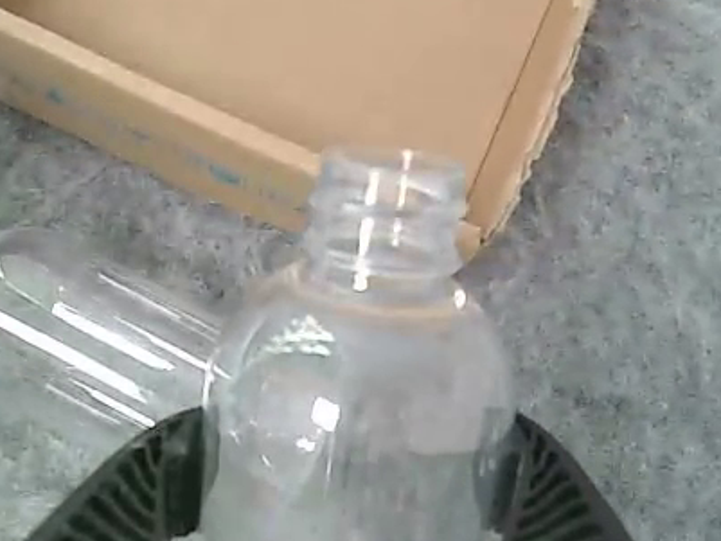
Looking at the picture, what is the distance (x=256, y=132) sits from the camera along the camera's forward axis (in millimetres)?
194

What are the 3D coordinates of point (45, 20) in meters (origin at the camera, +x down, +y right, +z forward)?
(-0.077, -0.097, 0.254)

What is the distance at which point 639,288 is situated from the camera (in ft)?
0.828

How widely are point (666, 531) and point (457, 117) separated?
0.447 feet

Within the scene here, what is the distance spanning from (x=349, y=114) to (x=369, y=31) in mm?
29

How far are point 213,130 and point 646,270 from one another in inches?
5.62

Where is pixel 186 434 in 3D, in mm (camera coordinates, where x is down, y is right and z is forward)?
(25, -27, 122)

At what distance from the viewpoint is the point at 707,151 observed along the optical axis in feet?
0.894

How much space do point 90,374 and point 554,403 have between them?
0.133m

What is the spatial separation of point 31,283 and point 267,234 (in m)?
0.068

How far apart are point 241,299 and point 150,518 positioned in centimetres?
13.4

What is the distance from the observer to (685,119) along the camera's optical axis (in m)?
0.274

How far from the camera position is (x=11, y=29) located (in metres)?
0.195

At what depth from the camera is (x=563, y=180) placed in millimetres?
259

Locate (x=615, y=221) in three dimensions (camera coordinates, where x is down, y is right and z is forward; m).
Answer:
(-0.015, 0.080, 0.257)

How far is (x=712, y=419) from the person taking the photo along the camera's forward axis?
0.243 meters

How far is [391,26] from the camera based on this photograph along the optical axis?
26.3 cm

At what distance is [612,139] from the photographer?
26.8cm
